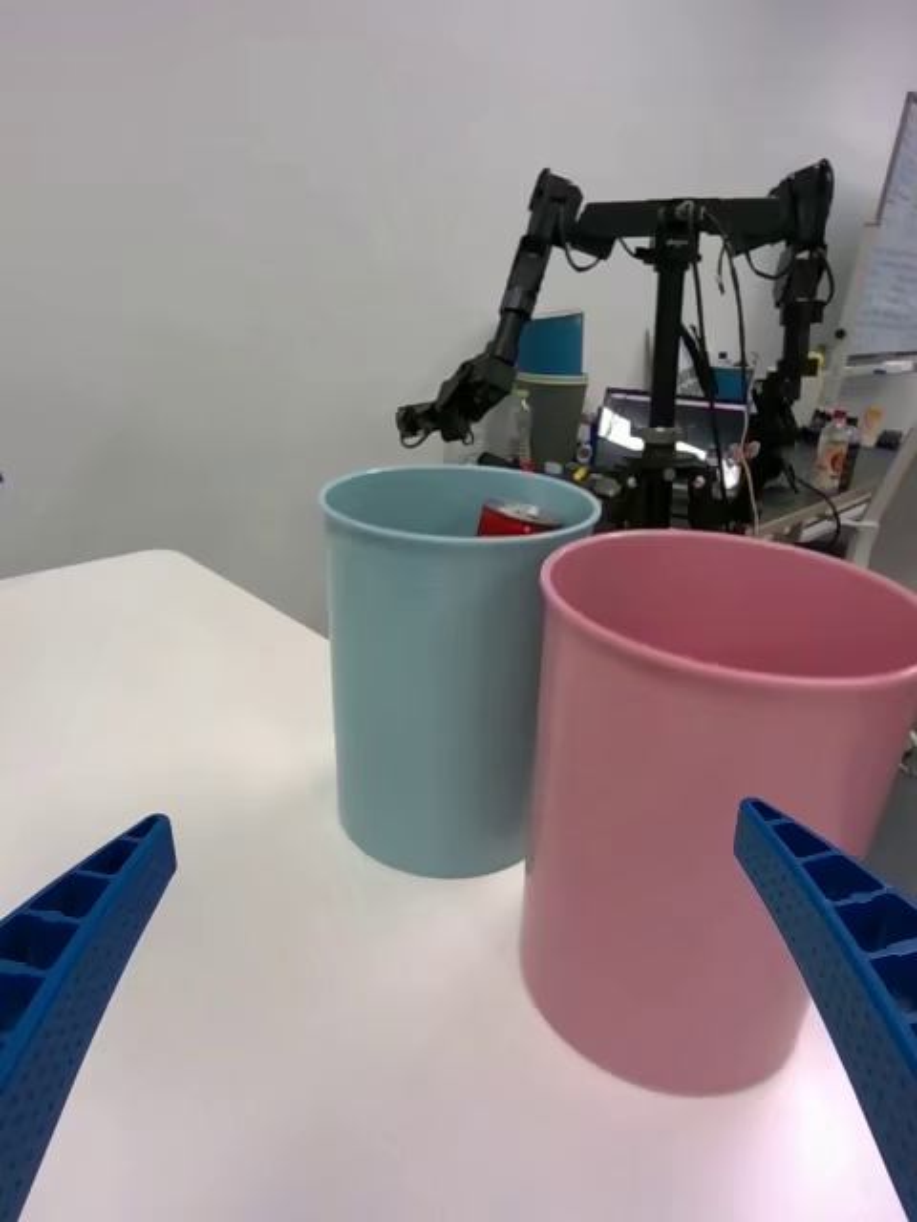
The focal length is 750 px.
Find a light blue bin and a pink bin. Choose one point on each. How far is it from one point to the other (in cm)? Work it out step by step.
Light blue bin: at (434, 655), depth ≈ 39.6 cm
Pink bin: at (660, 684), depth ≈ 26.3 cm
Gap across the image ≈ 8.2 cm
Depth gap = 39.6 - 26.3 = 13.3 cm
Total distance = √(gap across the image² + depth gap²) = √(8.2² + 13.3²) = 15.6 cm
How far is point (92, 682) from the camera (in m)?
0.660
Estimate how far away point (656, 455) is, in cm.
91.2
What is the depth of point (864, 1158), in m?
0.320
